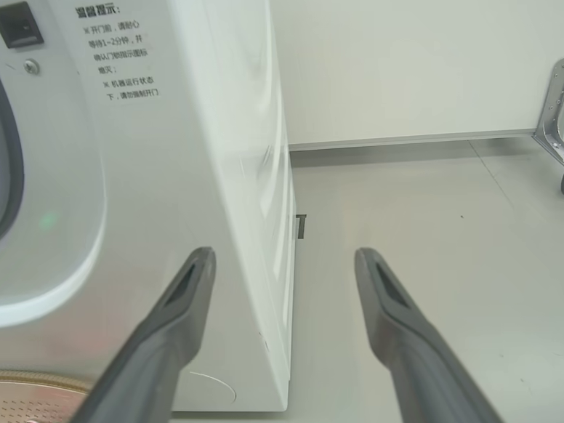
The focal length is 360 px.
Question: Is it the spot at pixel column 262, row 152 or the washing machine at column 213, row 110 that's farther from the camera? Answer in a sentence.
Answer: In terms of distance to the camera, between the spot at pixel column 262, row 152 and the washing machine at column 213, row 110 the larger belongs to the spot at pixel column 262, row 152.

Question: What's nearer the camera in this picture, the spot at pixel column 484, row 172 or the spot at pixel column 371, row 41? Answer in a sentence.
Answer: In this photo, of the spot at pixel column 484, row 172 and the spot at pixel column 371, row 41, the one closer to the camera is the spot at pixel column 371, row 41.

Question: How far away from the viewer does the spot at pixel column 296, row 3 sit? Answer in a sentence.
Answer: The picture puts the spot at pixel column 296, row 3 at a depth of 64.2 cm.

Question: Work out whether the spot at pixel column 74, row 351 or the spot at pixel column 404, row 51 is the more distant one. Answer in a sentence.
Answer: Comparing the spot at pixel column 404, row 51 and the spot at pixel column 74, row 351, the more distant object is the spot at pixel column 404, row 51.

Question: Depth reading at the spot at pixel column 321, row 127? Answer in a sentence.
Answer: Looking through the camera, the spot at pixel column 321, row 127 is about 79.7 cm away.

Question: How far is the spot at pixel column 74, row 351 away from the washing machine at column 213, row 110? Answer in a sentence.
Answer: The vector from the spot at pixel column 74, row 351 to the washing machine at column 213, row 110 has a length of 28.1 cm.

